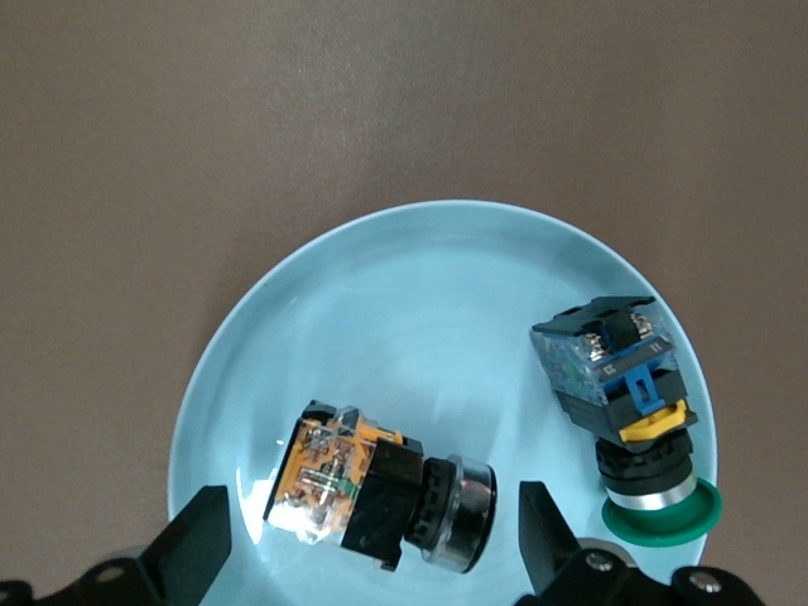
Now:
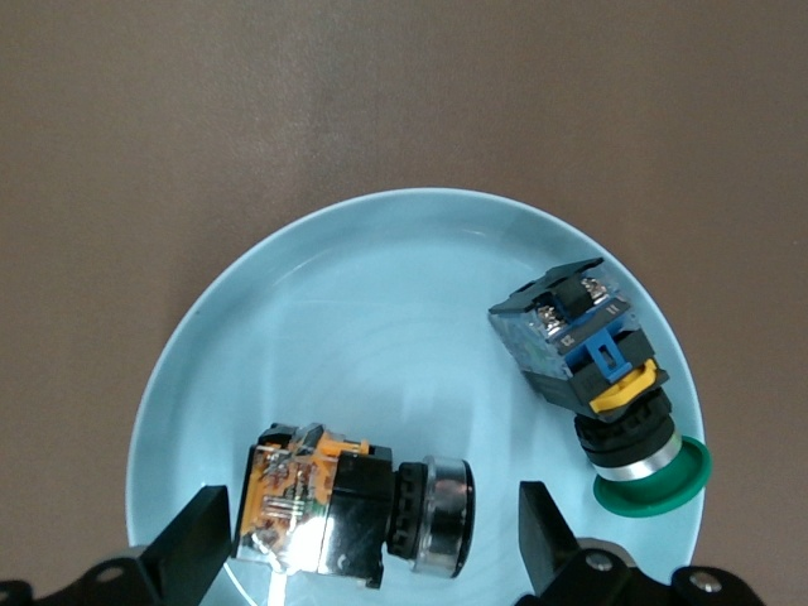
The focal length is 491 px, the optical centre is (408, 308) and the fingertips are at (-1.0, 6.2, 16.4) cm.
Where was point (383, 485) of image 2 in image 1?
[413, 475]
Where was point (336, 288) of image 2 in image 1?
[389, 283]
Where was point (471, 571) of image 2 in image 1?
[479, 568]
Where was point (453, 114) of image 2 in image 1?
[529, 135]
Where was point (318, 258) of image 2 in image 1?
[378, 252]
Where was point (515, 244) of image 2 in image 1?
[566, 267]
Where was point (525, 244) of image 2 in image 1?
[575, 268]
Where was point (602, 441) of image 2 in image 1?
[623, 469]
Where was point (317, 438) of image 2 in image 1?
[355, 421]
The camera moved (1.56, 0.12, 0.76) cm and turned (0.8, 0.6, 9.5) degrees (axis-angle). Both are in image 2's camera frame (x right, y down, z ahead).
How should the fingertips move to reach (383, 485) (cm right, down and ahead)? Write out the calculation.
Match in image 1: (413, 475)
Lens distortion: small
Without the rotation = (413, 475) rotated by (-0.8, -0.6, -9.5) degrees = (436, 480)
Disparity in x = 436 - 383 = 53 px
Pixels from centre = 436 - 408 = 28 px
Depth = (focal length * move right - pixels from centre * move ahead) / disparity = (491 * 1.56 - 28 * 0.76) / 53 = (765.96 - 21.28) / 53 = 744.68 / 53 = 14.1 cm
Right of the camera = (x - centre x) * depth / focal length = (383 - 408) * 14.1 / 491 = -0.7 cm
Down from the camera = (y - centre y) * depth / focal length = (485 - 308) * 14.1 / 491 = 5.1 cm
From the fingertips = (right, down, depth) - fingertips = (-0.7, 5.1, 14.1) - (-1.0, 6.2, 16.4) = (0.3, -1.1, -2.3) cm
Between the fingers? maybe
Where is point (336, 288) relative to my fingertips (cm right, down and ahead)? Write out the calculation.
Match in image 1: (389, 283)
Lens distortion: small
Without the rotation = (389, 283) rotated by (-0.8, -0.6, -9.5) degrees = (381, 294)
Disparity in x = 381 - 336 = 45 px
Pixels from centre = 381 - 408 = -27 px
Depth = (focal length * move right - pixels from centre * move ahead) / disparity = (491 * 1.56 - (-27) * 0.76) / 45 = (765.96 - (-20.52)) / 45 = 786.48 / 45 = 17.5 cm
Right of the camera = (x - centre x) * depth / focal length = (336 - 408) * 17.5 / 491 = -2.6 cm
Down from the camera = (y - centre y) * depth / focal length = (288 - 308) * 17.5 / 491 = -0.7 cm
From the fingertips = (right, down, depth) - fingertips = (-2.6, -0.7, 17.5) - (-1.0, 6.2, 16.4) = (-1.6, -6.9, 1.1) cm
Between the fingers? no
